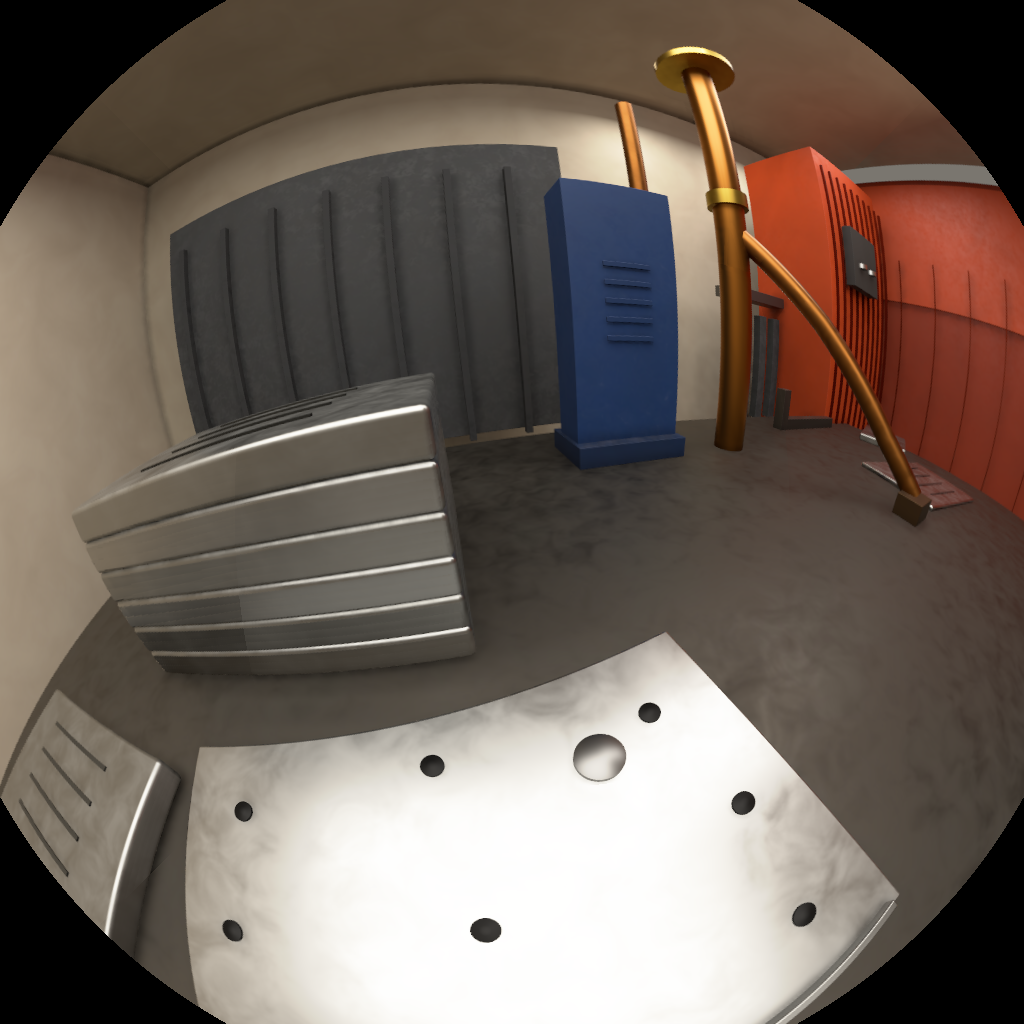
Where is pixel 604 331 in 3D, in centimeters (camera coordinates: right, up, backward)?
(23.3, 45.5, -79.0)

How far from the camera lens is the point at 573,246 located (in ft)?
2.218

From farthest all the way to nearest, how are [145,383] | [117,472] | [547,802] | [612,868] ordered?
[145,383] → [117,472] → [547,802] → [612,868]

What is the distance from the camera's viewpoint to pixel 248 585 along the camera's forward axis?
304 millimetres

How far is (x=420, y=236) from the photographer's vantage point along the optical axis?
108.0cm

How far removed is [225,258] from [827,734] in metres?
2.139

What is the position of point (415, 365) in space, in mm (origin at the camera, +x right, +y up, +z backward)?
(-396, 601, -1328)

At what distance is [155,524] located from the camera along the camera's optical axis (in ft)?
0.813

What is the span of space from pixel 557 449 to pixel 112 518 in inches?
42.09

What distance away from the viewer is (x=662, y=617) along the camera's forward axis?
431mm

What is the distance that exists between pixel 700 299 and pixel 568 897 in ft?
8.380

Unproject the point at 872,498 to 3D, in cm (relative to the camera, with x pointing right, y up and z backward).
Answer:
(101.9, 3.8, -62.5)

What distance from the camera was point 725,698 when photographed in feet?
0.971

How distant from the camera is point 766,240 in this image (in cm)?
123.9

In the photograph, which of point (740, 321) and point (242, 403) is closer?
point (740, 321)

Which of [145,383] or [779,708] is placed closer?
[779,708]

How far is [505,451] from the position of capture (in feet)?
3.597

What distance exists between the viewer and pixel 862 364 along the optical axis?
121.8cm

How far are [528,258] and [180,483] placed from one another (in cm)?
146.2

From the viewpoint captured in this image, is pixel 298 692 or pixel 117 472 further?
pixel 117 472

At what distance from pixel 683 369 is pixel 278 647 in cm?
235.7

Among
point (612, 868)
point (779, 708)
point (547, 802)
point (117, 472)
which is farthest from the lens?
point (117, 472)

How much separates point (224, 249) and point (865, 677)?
221.8 centimetres
